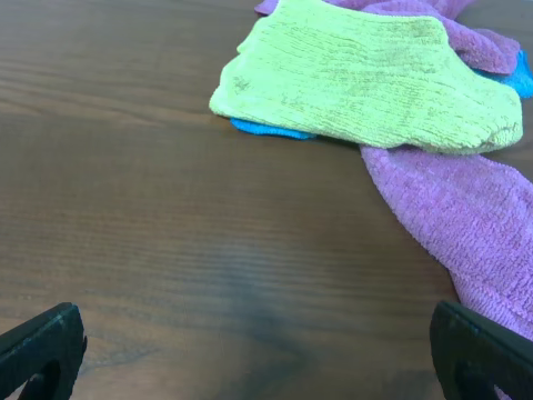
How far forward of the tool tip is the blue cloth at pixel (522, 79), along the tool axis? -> 12.3 in
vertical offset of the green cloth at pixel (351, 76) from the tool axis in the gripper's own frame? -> 1.6 in up
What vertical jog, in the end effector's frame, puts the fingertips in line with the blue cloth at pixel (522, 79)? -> 1.2 in up
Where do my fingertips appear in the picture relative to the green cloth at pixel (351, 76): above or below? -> below
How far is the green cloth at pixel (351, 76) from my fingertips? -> 10.0 in
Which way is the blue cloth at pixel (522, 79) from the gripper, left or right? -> right
